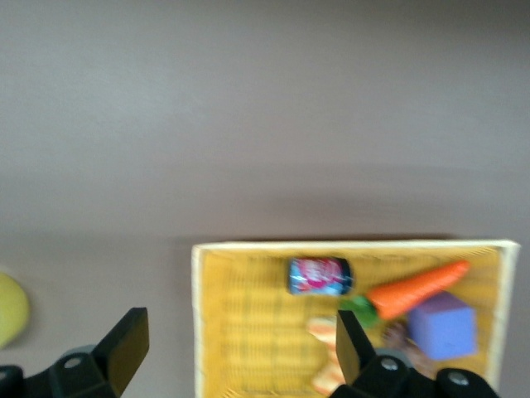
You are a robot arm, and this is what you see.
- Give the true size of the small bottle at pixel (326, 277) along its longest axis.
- About 8.1 centimeters.
